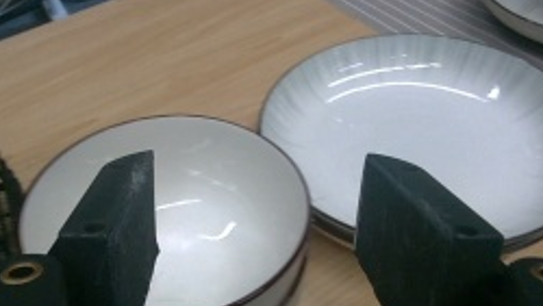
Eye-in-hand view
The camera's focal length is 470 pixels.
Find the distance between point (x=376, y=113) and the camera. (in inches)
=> 13.1
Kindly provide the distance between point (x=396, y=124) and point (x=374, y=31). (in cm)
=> 13.5
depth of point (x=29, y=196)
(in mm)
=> 182
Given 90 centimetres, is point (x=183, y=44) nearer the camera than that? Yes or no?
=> Yes
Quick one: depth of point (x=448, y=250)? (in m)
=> 0.076
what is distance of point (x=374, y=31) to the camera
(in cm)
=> 42.8
